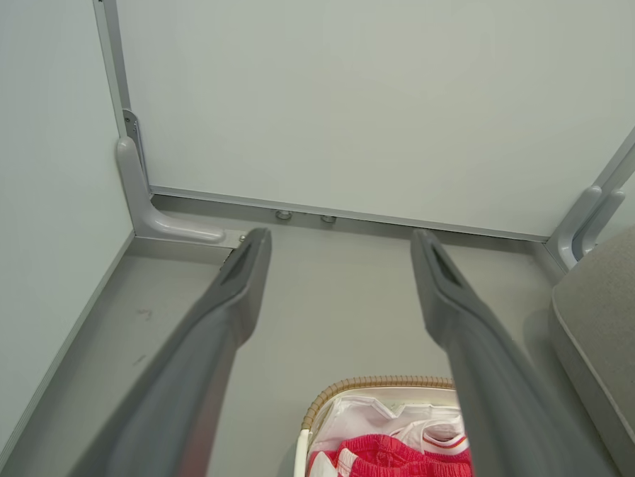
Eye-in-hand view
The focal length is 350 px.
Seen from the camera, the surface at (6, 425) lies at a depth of 36.5 centimetres.
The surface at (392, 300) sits 71.0 centimetres from the camera.
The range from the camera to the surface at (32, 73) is 32.5 centimetres.
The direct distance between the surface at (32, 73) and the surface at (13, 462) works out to 46.0 centimetres.
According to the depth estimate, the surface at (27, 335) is 38.3 centimetres from the camera.
